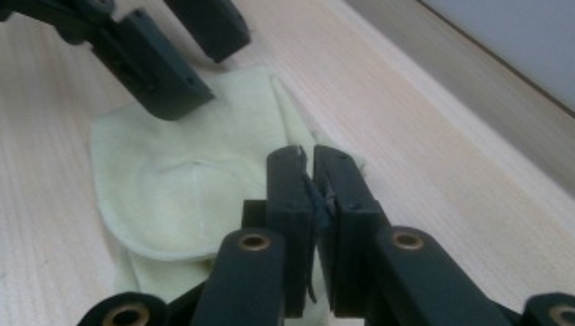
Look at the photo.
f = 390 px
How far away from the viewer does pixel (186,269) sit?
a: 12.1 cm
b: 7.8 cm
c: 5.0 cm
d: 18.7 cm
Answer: a
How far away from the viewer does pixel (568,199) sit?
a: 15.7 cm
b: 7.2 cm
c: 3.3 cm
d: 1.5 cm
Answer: a
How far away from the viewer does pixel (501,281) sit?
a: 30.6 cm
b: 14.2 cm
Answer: b
